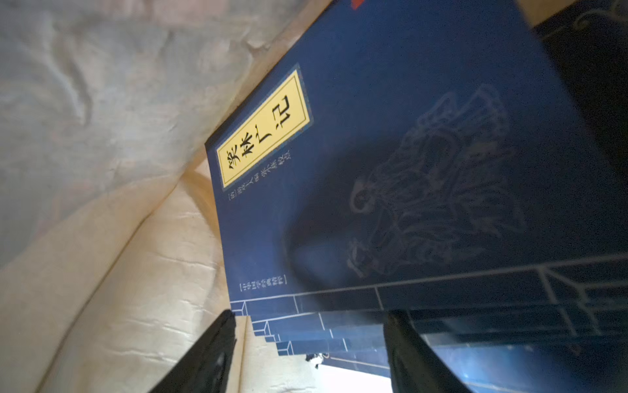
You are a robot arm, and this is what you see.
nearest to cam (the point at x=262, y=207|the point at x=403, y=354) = The point at x=403, y=354
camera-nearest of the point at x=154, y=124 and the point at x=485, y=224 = The point at x=485, y=224
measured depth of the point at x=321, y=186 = 10.5 cm
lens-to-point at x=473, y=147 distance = 6.9 cm
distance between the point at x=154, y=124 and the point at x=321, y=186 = 8.9 cm
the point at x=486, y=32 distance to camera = 6.9 cm
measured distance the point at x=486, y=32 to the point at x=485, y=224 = 5.6 cm
